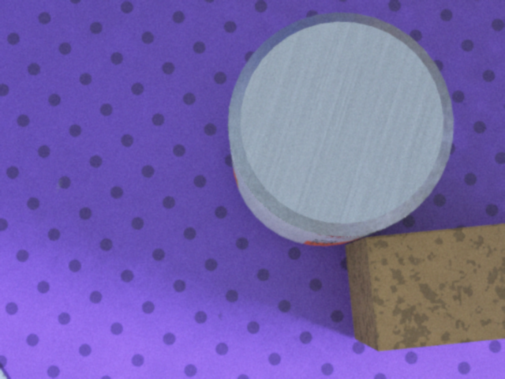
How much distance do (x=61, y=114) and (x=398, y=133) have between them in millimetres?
169

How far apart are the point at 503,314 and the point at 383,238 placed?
0.156 feet

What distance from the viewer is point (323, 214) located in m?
0.39

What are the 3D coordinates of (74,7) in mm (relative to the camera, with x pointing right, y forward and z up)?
(-74, 510, 76)

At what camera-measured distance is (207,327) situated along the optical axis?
19.69 inches

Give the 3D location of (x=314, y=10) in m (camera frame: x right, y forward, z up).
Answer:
(0.026, 0.510, 0.075)

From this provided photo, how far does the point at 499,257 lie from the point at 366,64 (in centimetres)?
8.0

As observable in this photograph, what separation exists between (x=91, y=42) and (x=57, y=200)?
0.07 meters

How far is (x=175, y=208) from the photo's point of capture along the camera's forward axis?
50.4 cm

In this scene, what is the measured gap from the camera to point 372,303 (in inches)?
16.30

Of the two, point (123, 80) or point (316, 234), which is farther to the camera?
point (123, 80)

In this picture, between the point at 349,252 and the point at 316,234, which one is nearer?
the point at 316,234

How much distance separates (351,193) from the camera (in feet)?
1.29

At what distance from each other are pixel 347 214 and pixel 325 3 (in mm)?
145

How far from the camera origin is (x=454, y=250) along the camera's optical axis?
410mm

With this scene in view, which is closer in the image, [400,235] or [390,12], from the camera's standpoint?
[400,235]

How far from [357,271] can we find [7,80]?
16.8cm

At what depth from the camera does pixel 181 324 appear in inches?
19.69

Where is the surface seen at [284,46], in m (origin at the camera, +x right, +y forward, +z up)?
(0.010, 0.398, 0.047)

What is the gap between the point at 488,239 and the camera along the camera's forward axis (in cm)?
41.1

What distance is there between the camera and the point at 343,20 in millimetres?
399
